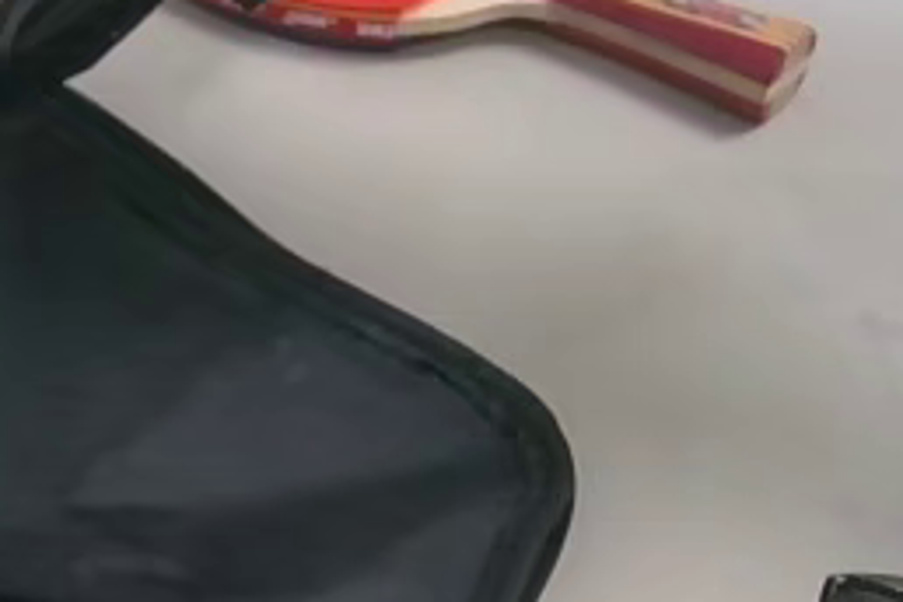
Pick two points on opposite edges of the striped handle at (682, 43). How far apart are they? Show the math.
Physical size ≈ 8.2 cm
Endpoints: (542, 2), (800, 78)
Apparent size = √((800 − 542)² + (78 − 2)²) = 269 px
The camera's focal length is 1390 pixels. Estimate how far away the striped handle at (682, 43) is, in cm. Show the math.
Depth = focal length × physical size / apparent size = 1390 × 8.2 / 269 = 42.4 cm
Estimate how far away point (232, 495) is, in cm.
29.2
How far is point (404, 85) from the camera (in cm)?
41.7
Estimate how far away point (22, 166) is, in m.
0.359
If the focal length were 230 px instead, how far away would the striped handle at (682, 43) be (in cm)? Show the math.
Depth = focal length × physical size / apparent size = 230 × 8.2 / 269 = 7.0 cm
